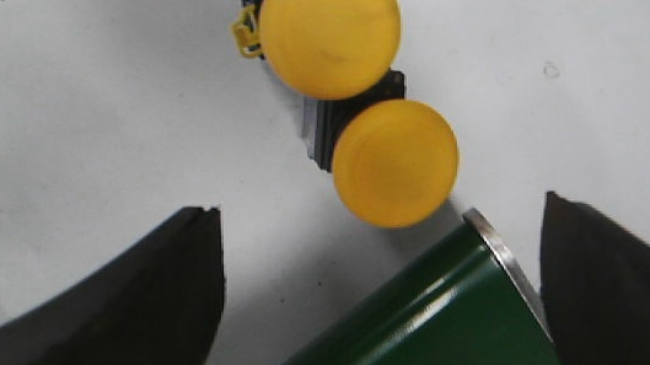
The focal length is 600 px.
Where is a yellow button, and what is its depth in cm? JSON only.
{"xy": [396, 154], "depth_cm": 17.5}
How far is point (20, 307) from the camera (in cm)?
22.6
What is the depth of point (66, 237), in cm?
22.5
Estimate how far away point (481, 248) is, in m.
0.202
